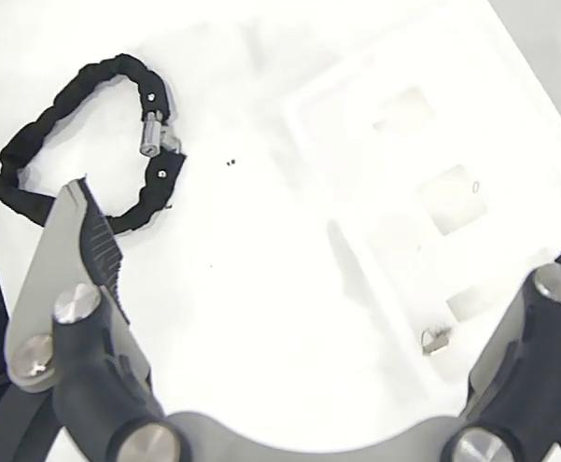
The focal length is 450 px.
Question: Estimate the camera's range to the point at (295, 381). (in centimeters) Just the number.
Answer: 44.4

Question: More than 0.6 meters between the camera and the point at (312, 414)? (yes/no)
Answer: No

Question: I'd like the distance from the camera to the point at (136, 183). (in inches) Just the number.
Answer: 19.3

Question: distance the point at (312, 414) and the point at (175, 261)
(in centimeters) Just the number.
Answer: 19.9

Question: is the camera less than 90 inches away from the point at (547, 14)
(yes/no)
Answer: Yes

